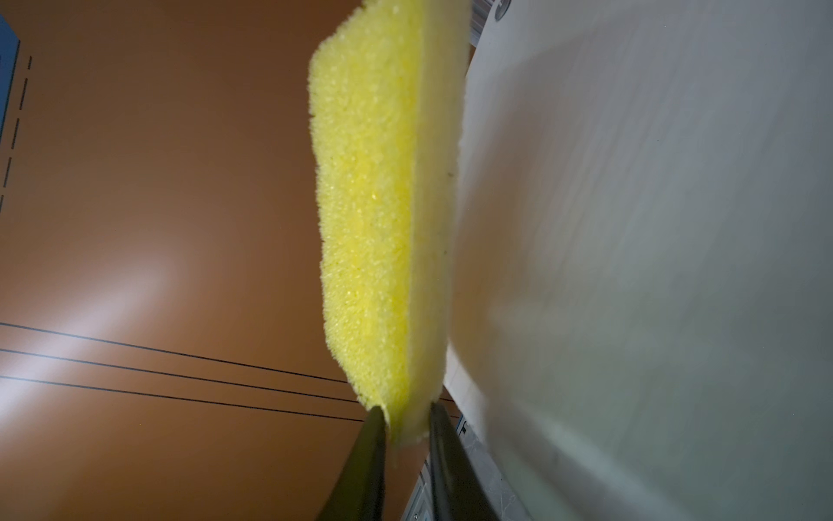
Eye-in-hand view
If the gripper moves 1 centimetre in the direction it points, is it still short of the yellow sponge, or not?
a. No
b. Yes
b
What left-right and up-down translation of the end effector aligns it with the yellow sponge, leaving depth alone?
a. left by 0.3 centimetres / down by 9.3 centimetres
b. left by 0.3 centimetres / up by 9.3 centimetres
b
